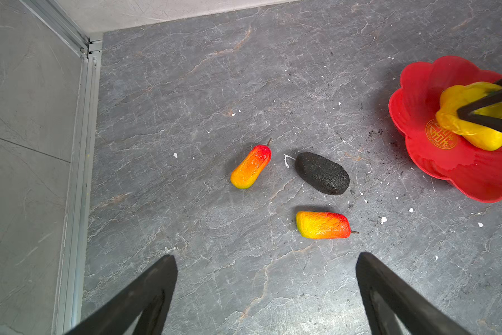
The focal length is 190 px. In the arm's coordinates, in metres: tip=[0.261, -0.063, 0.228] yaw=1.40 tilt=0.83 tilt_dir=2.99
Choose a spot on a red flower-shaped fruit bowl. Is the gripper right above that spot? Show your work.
Red flower-shaped fruit bowl: at (484, 173)
Where the gripper would land: (268, 247)
Offset right in the image ≈ 0.365 m
Offset up in the image ≈ 0.103 m
Image right, in the arm's axes = (cos(yaw), sin(yaw)) = (cos(1.40), sin(1.40)) = (0.170, 0.985)
Image up, in the arm's axes = (-sin(yaw), cos(yaw)) = (-0.985, 0.170)
Move = offset right × image right + offset up × image up = 0.365 × (0.170, 0.985) + 0.103 × (-0.985, 0.170) = (-0.039, 0.377) m
Goal = tip + move = (0.261, -0.063) + (-0.039, 0.377) = (0.222, 0.314) m
Length of the move = √((-0.039)² + 0.377²) = 0.379 m
Lined up (within 0.02 m)? 0.379 ≥ 0.02, so no
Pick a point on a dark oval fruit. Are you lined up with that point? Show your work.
Dark oval fruit: at (326, 176)
Where the gripper would land: (268, 247)
Offset right in the image ≈ 0.092 m
Offset up in the image ≈ 0.095 m
Image right, in the arm's axes = (cos(yaw), sin(yaw)) = (cos(1.40), sin(1.40)) = (0.170, 0.985)
Image up, in the arm's axes = (-sin(yaw), cos(yaw)) = (-0.985, 0.170)
Move = offset right × image right + offset up × image up = 0.092 × (0.170, 0.985) + 0.095 × (-0.985, 0.170) = (-0.078, 0.107) m
Goal = tip + move = (0.261, -0.063) + (-0.078, 0.107) = (0.183, 0.044) m
Length of the move = √((-0.078)² + 0.107²) = 0.132 m
Lined up (within 0.02 m)? 0.132 ≥ 0.02, so no
